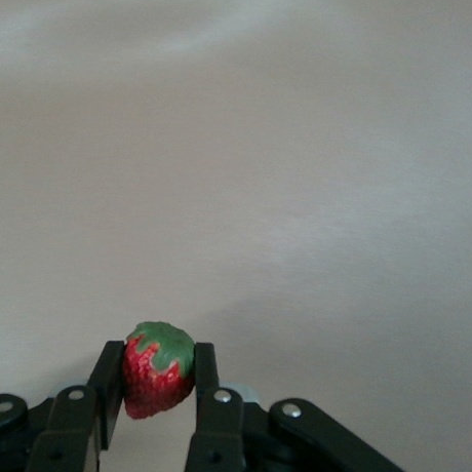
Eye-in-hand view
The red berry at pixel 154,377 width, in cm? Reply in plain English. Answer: roughly 2.6 centimeters
